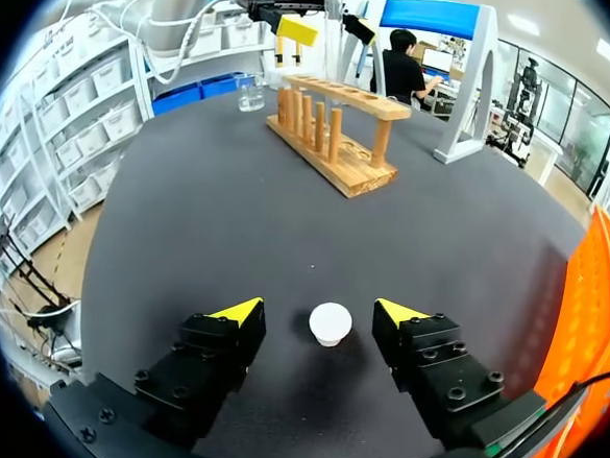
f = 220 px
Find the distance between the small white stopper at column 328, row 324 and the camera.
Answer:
About 10.3 centimeters.
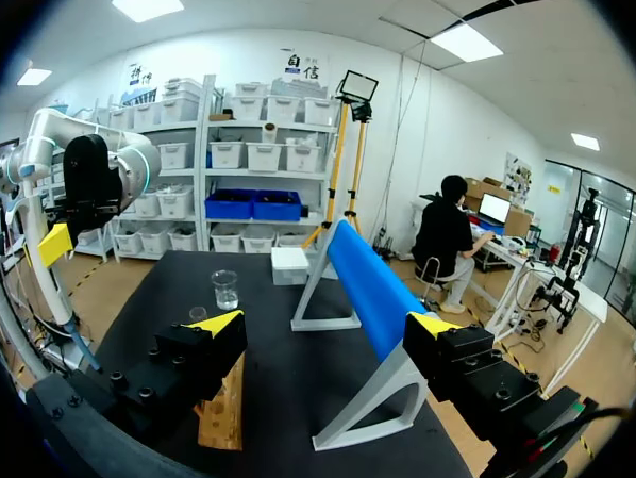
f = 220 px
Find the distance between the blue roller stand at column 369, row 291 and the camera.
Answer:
About 24.3 centimeters.
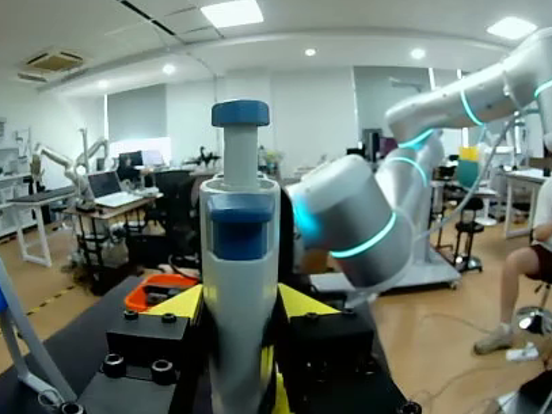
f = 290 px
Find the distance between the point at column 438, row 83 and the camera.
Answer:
About 479.0 centimeters.
